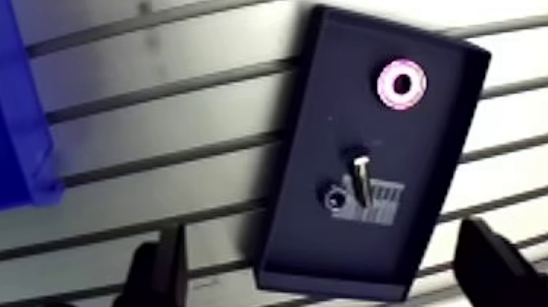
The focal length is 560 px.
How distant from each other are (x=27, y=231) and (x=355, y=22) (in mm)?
289

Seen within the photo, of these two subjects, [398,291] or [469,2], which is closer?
[469,2]

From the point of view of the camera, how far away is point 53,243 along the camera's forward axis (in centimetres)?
41.6

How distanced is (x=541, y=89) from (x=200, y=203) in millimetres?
286

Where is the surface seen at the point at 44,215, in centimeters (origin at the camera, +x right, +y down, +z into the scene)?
(-17.3, 4.7, 39.9)

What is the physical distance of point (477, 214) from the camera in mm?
453

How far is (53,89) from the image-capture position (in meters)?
0.364

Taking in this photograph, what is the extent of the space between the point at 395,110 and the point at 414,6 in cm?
7.6

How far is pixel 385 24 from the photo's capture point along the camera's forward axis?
0.355 metres

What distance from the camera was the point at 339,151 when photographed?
1.327 ft

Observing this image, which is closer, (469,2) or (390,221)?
(469,2)

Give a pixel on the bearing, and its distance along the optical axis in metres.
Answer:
[399, 82], 0.388 metres

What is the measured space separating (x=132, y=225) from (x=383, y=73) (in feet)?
0.716

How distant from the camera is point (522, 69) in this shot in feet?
1.336

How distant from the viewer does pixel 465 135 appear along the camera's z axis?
389 millimetres

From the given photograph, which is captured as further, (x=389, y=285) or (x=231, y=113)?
(x=389, y=285)

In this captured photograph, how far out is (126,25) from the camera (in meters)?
0.362

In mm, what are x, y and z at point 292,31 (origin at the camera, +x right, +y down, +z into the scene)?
(13, -82, 374)

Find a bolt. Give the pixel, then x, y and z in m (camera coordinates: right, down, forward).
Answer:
(357, 168), at (0.060, 0.011, 0.401)

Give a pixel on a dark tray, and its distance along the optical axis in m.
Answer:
(338, 274), 0.438 m
